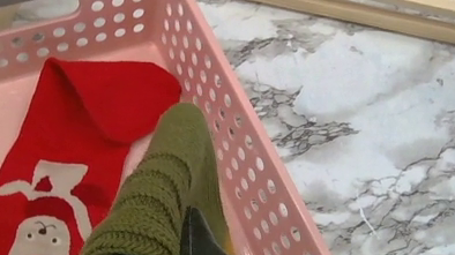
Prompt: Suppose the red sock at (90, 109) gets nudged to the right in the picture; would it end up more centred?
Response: yes

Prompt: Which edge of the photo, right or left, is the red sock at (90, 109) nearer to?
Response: left

